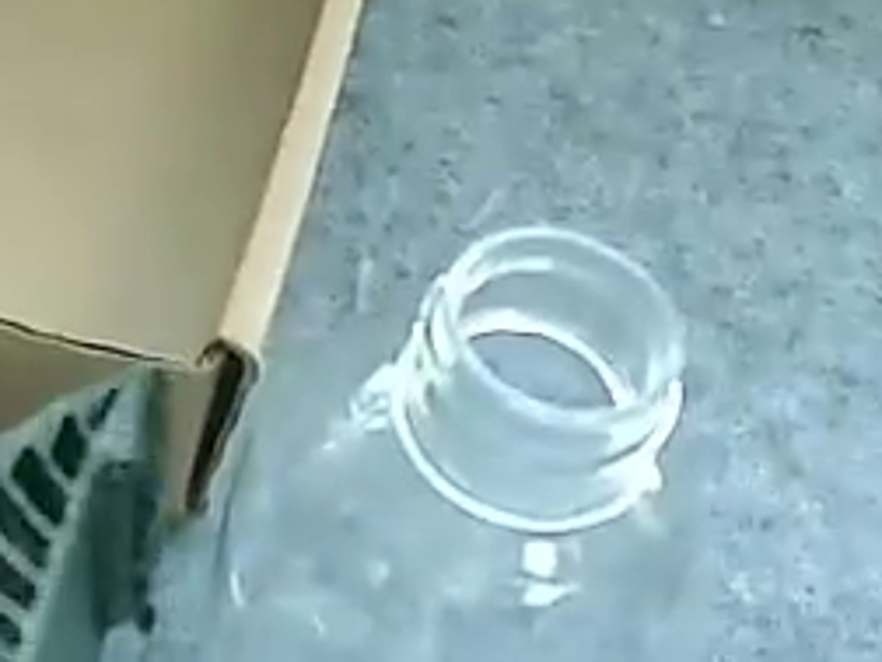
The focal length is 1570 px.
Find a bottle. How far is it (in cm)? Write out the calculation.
Location: (512, 649)
Opposite edges: (221, 561), (676, 644)
Size in pixels = √((676 - 221)² + (644 - 561)²) = 463 px
Physical size ≈ 6.3 cm
Depth = focal length × physical size / size in pixels = 1570 × 6.3 / 463 = 21.4 cm
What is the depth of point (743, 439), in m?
0.243
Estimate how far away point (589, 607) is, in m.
0.218
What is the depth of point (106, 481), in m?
0.110
